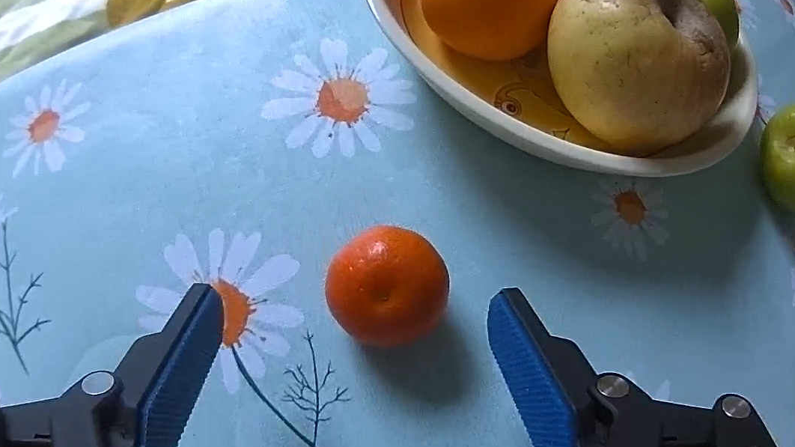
1. Not the length, the width: how wide is the small mandarin @ (388, 286)? In millimeters, please.
roughly 35mm
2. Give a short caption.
Gripper reaching for a citrus fruit
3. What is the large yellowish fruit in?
The large yellowish fruit is in a bowl with a white rim.
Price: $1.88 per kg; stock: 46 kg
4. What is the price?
The price is $1.88 per kg.
5. Is the blue daisy cloth @ (212, 165) or is the small mandarin @ (388, 286) the farther one from the camera?
the blue daisy cloth
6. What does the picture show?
A small orange citrus fruit sits between two gripper fingers on a light blue daisy-patterned cloth, with a bowl of fruit nearby.
